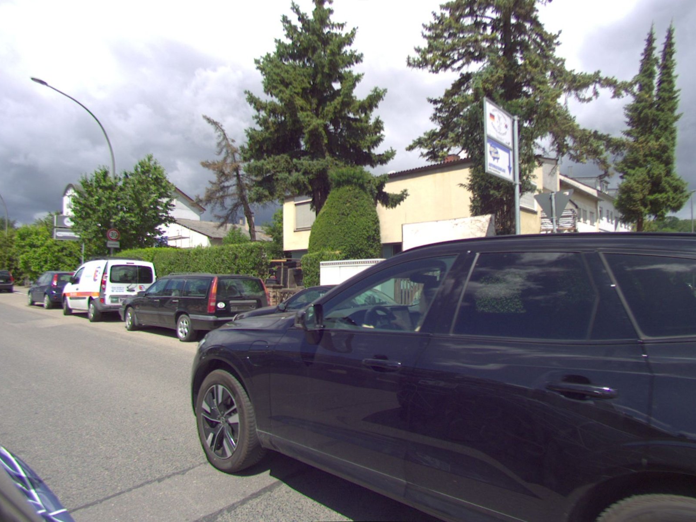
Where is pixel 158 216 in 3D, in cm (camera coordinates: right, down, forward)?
(-1014, -233, 2372)

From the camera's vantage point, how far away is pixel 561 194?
9.23 m

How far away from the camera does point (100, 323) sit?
509 inches

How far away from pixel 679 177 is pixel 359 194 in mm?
14657

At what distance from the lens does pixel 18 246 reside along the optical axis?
34.3 m

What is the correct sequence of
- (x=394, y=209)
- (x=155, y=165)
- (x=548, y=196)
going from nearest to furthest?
(x=548, y=196), (x=394, y=209), (x=155, y=165)

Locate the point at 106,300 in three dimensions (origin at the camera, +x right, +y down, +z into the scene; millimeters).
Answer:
(-6898, 1110, 12737)

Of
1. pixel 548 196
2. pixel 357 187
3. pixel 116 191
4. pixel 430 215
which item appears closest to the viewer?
pixel 548 196

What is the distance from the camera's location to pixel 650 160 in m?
18.0

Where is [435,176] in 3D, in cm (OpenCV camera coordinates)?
(412, -385, 2019)

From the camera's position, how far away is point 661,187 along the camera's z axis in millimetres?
17493

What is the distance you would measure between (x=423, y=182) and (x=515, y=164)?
12.1 meters

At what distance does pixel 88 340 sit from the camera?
9.65 metres

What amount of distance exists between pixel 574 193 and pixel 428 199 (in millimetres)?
11494

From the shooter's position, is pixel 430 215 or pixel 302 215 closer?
pixel 430 215

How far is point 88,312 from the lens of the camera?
13016 millimetres

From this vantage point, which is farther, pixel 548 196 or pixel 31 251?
pixel 31 251

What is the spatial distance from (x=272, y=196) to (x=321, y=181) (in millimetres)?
1999

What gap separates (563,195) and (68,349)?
10.5m

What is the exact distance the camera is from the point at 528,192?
33.4ft

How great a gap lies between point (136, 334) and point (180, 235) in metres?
28.7

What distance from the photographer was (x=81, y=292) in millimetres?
13501

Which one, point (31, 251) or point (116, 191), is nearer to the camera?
point (116, 191)
